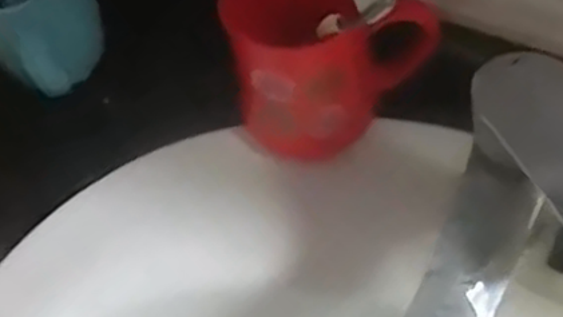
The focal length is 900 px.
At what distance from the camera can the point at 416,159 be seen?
21.48 inches

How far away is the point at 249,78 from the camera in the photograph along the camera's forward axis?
1.713ft

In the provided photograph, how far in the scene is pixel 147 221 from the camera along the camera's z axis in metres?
0.562

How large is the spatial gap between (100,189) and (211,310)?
4.06 inches

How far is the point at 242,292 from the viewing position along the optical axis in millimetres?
556

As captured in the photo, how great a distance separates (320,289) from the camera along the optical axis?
0.536 metres

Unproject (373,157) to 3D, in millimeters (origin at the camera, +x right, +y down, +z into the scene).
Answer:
(57, -1, 555)

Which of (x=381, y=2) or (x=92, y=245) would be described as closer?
(x=381, y=2)

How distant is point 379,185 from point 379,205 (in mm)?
13

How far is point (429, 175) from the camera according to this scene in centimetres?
53.8

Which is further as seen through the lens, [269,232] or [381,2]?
[269,232]

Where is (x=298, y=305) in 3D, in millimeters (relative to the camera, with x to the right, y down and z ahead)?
(10, 87, 538)

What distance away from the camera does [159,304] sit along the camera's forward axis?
553mm

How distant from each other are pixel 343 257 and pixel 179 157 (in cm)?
12.2

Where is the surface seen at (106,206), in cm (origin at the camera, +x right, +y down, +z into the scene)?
(-10.8, 3.0, 56.6)

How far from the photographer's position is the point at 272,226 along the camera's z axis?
556 mm

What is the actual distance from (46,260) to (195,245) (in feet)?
0.295

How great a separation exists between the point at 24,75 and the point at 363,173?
0.216 m

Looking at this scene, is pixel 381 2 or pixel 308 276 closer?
pixel 381 2

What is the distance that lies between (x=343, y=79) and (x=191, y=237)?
135mm

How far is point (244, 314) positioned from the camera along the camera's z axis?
21.90 inches
